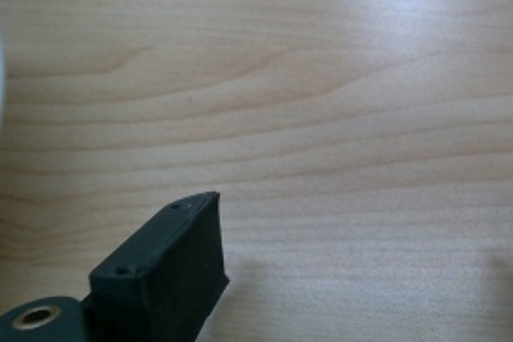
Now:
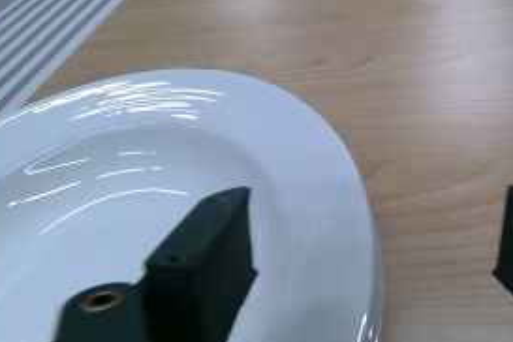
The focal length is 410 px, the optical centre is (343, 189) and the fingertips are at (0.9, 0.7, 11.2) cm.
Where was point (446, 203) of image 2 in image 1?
[204, 105]
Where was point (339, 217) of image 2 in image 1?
out of view
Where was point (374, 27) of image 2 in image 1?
out of view
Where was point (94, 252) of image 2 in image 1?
out of view
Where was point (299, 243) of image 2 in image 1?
out of view
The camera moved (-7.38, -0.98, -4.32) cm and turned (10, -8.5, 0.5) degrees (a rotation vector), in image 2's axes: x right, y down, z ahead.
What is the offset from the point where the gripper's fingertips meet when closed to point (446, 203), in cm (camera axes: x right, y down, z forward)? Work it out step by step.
In image 1: (204, 105)
Lens distortion: small
Corrected for the turn = (204, 105) rotated by (-10, 8.5, -0.5) degrees = (271, 180)
Disparity in x = 271 - 446 = -175 px
Pixels from centre = 271 - 343 = -72 px
Depth = (focal length · move right - pixels from centre · move ahead) / disparity = (410 · (-7.38) - (-72) · (-4.32)) / (-175) = (-3025.8 - 311.04) / (-175) = -3336.84 / (-175) = 19.1 cm
Right of the camera = (x - centre x) · depth / focal length = (446 - 343) · 19.1 / 410 = 4.8 cm
Down from the camera = (y - centre y) · depth / focal length = (203 - 189) · 19.1 / 410 = 0.7 cm
From the fingertips = (right, down, depth) - fingertips = (4.8, 0.7, 19.1) - (0.9, 0.7, 11.2) = (3.9, 0.0, 7.9) cm
Between the fingers? no
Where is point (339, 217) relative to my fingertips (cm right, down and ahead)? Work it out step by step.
In image 1: out of view, so can't triangulate
Depth ≈ 13.0 cm
Right of the camera = (x - centre x) · depth / focal length = (339 - 343) · 13.0 / 410 = -0.1 cm
Down from the camera = (y - centre y) · depth / focal length = (217 - 189) · 13.0 / 410 = 0.9 cm
From the fingertips = (right, down, depth) - fingertips = (-0.1, 0.9, 13.0) - (0.9, 0.7, 11.2) = (-1.0, 0.2, 1.8) cm
Between the fingers? no
